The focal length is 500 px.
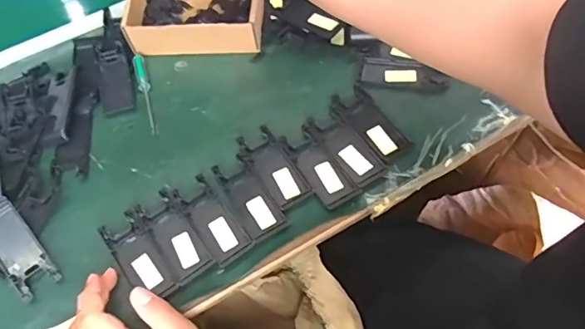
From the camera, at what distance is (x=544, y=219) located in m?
0.753

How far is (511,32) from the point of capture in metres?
0.384

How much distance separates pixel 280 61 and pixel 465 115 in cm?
22.8

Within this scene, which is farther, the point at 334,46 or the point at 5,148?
the point at 334,46

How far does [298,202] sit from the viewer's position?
500 millimetres

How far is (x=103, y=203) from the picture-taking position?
1.714 ft

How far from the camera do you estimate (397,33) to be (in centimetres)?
46.8

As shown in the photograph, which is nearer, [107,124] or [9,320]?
[9,320]

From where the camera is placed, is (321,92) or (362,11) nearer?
(362,11)

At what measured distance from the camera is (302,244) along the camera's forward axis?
482 millimetres

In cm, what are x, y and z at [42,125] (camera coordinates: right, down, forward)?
(-28.6, -4.4, 57.1)

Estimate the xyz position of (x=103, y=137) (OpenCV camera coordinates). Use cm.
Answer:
(-21.8, -3.1, 57.3)

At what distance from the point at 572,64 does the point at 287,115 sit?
0.978 feet

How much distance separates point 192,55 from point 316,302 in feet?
1.143

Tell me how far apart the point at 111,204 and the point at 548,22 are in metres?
0.432

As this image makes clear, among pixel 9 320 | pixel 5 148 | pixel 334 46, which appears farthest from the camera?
pixel 334 46

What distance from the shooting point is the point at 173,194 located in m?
0.516

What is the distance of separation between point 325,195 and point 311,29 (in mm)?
227

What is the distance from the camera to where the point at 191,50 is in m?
0.620

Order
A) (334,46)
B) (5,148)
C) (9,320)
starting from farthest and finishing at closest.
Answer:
1. (334,46)
2. (5,148)
3. (9,320)

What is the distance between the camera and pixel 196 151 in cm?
55.0

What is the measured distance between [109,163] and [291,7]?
0.286 m

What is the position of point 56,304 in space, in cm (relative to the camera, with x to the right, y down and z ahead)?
(-22.4, 13.3, 47.2)
